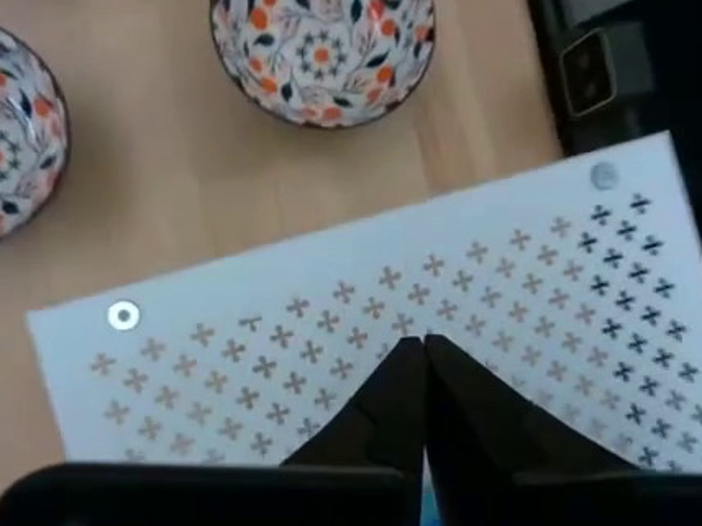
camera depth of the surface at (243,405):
18 cm.
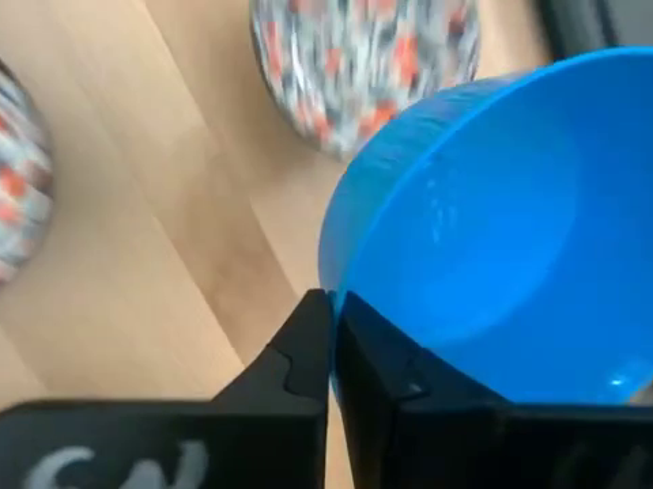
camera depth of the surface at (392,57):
26 cm.
